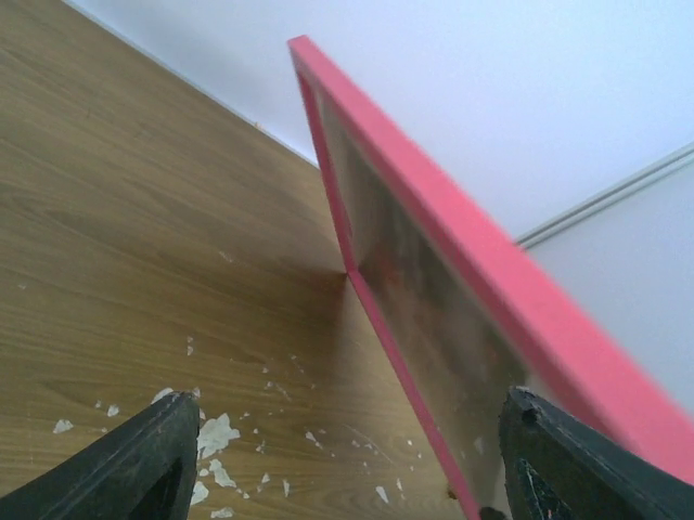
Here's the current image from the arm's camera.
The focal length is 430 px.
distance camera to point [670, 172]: 81.4 cm
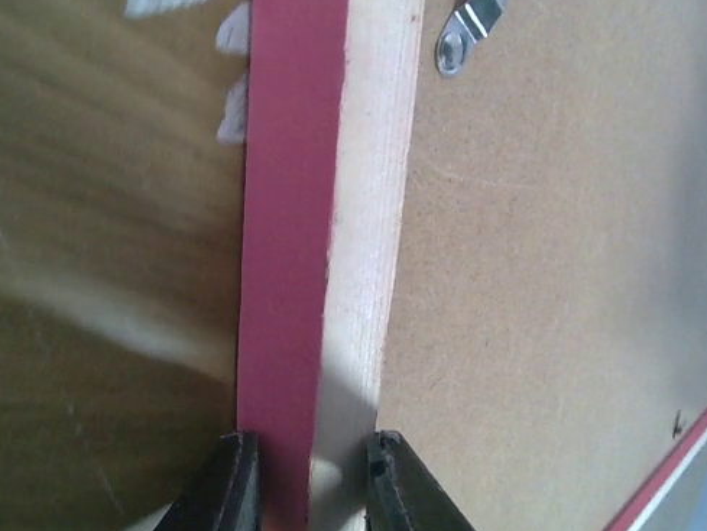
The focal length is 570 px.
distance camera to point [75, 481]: 7.6 cm
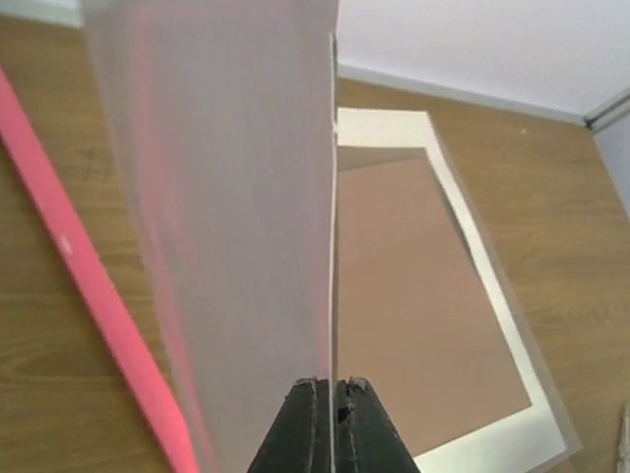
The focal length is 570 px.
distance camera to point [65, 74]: 46.5 cm
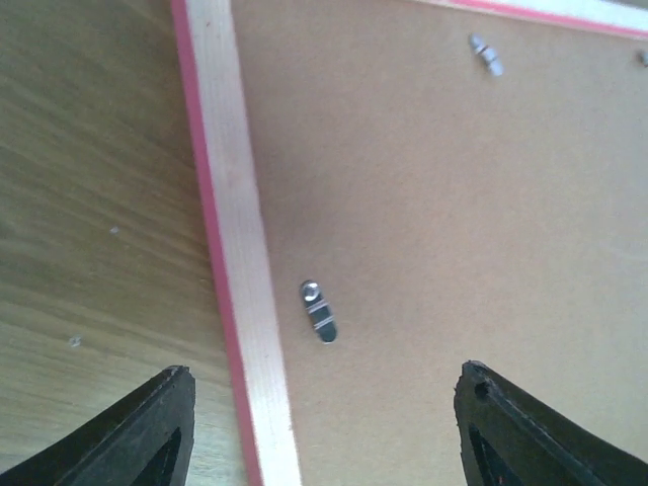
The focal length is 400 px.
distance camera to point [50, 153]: 11.6 cm
